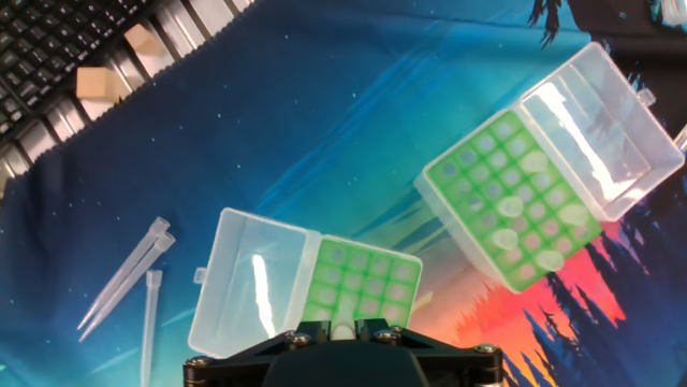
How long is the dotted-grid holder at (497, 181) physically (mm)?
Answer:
Around 123 millimeters, longest side.
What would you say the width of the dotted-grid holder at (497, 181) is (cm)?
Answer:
Probably around 8.5 centimeters.
